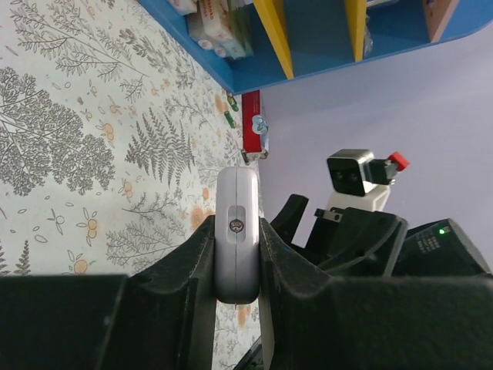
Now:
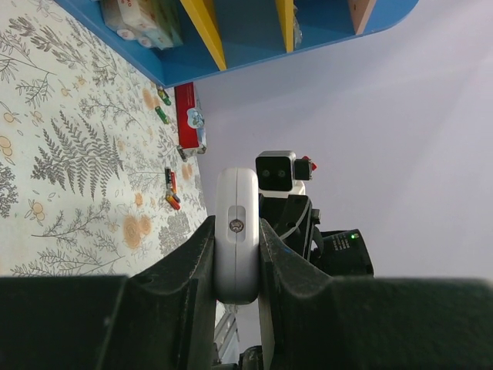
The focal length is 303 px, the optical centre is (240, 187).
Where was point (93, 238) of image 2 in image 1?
[167, 221]
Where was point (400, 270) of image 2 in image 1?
hidden
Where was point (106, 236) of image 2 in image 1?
[177, 221]
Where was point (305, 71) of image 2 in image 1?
[372, 81]
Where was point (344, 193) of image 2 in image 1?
[409, 208]
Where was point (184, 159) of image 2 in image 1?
[247, 163]
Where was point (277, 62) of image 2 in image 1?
[344, 73]
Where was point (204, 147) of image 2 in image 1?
[266, 152]
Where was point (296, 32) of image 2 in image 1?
[367, 41]
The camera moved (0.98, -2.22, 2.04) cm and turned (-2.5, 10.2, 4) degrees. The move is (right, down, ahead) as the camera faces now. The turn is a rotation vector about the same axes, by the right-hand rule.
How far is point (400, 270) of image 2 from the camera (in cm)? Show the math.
Match in image 1: hidden, so can't triangulate
Estimated depth ≈ 74.1 cm
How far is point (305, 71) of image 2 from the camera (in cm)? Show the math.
Match in image 1: (372, 81)
Lens distortion: small
Without the rotation = (372, 81) rotated by (2.5, -10.2, -4) degrees = (306, 66)
Parallax in y = 66 − 71 = -5 px, too small to triangulate
Estimated depth ≈ 79.7 cm
